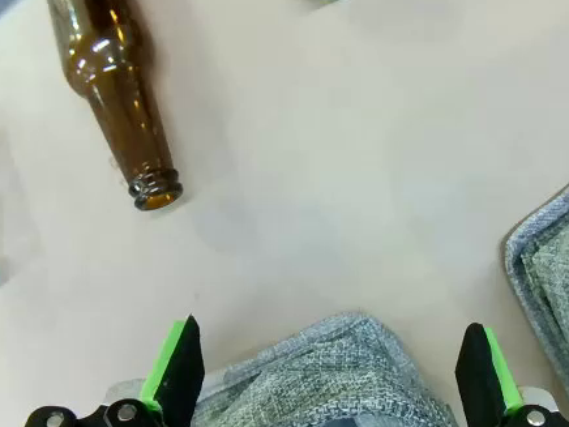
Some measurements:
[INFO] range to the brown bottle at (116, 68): 9.2 in
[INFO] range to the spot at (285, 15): 10.2 in
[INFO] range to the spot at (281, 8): 10.2 in
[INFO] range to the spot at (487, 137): 9.1 in
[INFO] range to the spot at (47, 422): 3.5 in
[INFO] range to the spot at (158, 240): 10.2 in
